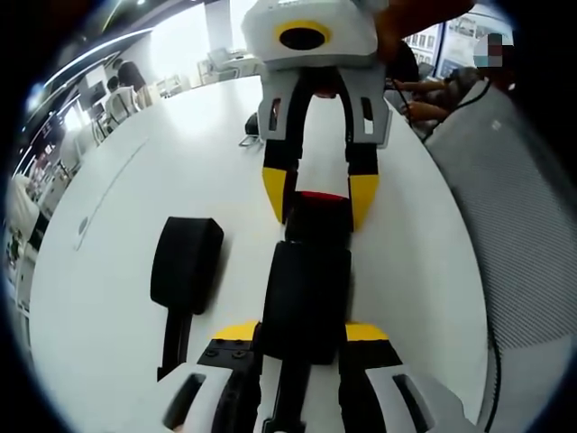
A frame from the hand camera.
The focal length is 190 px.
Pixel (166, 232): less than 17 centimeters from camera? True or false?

True

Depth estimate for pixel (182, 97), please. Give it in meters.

0.457

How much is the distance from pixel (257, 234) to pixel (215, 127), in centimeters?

23.9

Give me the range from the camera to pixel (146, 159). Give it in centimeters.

24.9

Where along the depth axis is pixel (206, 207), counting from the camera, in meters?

0.179

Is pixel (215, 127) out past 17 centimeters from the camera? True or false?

True

